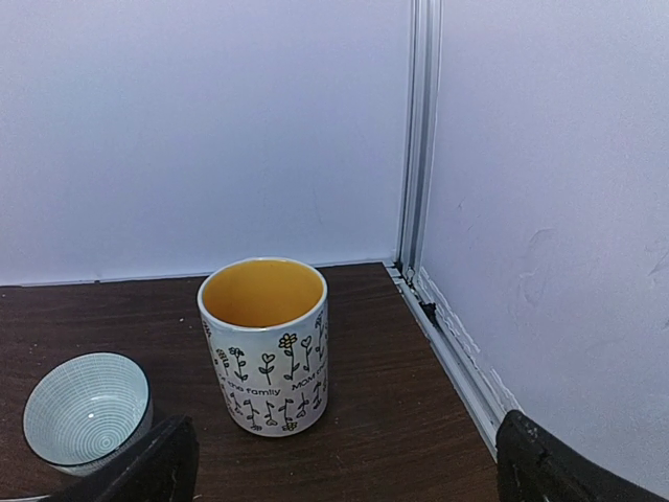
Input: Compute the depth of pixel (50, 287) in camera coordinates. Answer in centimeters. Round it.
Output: around 42 centimeters
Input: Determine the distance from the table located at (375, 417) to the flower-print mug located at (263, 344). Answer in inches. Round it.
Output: around 5 inches
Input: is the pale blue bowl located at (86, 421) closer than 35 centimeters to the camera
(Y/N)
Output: Y
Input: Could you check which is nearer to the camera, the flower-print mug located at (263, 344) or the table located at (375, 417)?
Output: the flower-print mug
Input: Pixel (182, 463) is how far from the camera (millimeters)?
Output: around 81 millimeters
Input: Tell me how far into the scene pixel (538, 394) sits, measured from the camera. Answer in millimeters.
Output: around 271 millimeters
